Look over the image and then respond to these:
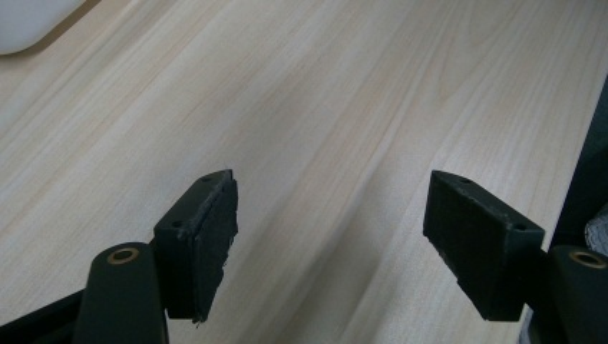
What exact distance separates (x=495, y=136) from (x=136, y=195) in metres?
0.17

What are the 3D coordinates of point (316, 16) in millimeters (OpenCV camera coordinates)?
(6, -82, 164)

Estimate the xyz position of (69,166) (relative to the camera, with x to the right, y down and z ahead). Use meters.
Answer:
(-0.101, -0.002, 0.132)

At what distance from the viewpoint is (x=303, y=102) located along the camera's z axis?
0.15 m

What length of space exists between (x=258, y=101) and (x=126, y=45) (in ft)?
0.23

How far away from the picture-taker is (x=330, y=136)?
14.4 centimetres

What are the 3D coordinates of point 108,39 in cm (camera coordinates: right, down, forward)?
(-9.6, -6.5, 15.2)

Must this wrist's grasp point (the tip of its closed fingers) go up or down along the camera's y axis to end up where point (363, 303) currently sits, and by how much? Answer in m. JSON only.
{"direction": "down", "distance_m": 0.045}

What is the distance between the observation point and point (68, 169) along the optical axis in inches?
5.20

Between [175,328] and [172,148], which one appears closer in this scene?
[175,328]

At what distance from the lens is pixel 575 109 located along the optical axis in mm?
157

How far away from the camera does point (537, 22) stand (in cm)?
17.2

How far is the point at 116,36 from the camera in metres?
0.15

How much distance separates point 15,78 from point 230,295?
14.1 cm

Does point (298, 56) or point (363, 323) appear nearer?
point (363, 323)

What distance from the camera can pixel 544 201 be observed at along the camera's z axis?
0.14m

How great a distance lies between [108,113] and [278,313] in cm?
11.5

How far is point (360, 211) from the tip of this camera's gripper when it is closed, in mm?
28

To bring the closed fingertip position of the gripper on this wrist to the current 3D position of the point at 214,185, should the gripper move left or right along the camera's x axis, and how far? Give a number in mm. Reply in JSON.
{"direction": "left", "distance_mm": 34}

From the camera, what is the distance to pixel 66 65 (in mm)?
146

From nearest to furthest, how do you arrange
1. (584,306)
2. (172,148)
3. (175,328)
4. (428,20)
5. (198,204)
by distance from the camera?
(584,306), (198,204), (175,328), (172,148), (428,20)

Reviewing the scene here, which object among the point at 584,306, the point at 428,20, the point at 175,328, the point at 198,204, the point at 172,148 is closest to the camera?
the point at 584,306

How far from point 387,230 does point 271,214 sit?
0.05m

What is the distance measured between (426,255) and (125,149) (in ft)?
0.45

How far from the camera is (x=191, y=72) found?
0.15m

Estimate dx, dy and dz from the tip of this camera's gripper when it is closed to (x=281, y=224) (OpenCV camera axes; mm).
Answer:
(-19, 14, 18)

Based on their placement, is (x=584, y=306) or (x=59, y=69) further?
(x=59, y=69)
